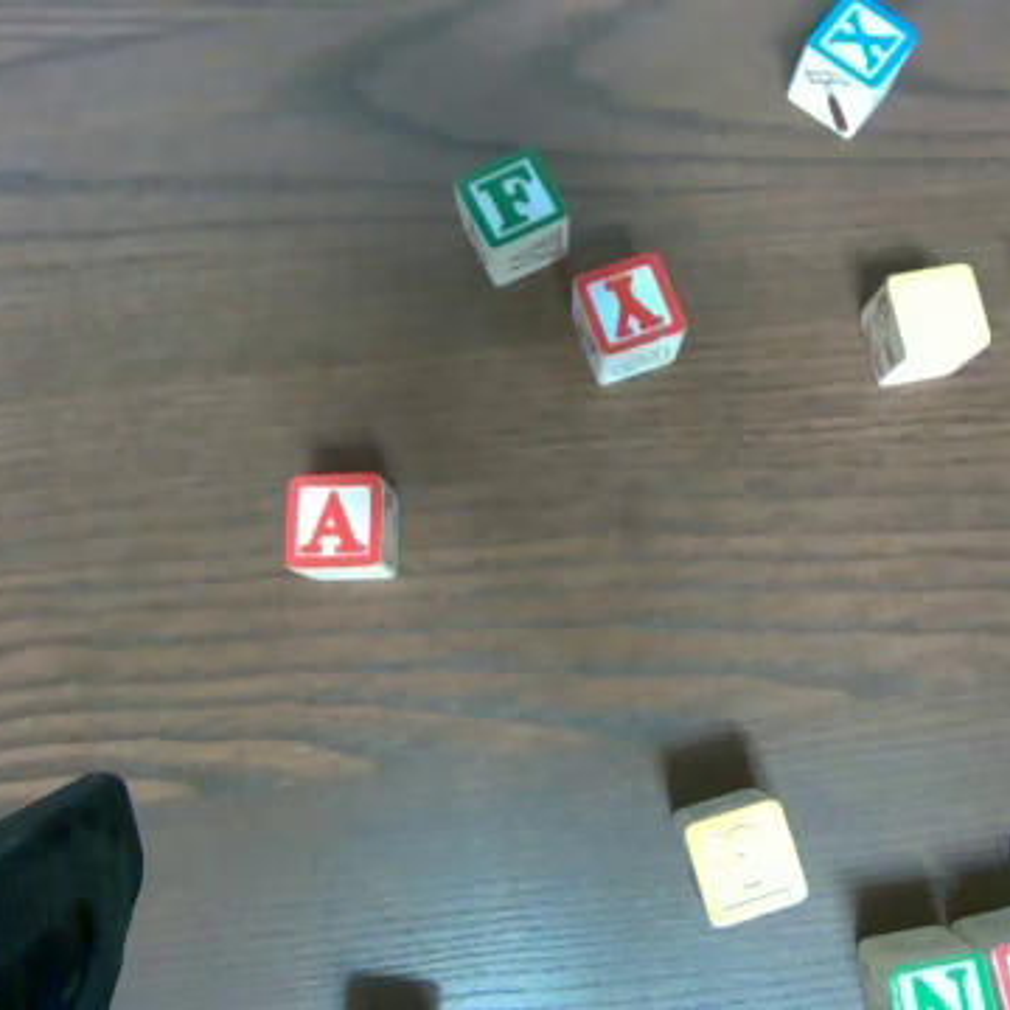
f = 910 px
If something is placed just left of the red-lettered cube seen at (343, 548) in the picture, is it on the side of the red-lettered cube seen at (343, 548) that faces the green-faced cube seen at (512, 200)? -> no
If the camera image were flipped horizontally, on which side of the red-lettered cube seen at (343, 548) would the green-faced cube seen at (512, 200) appear, left or right? -> left
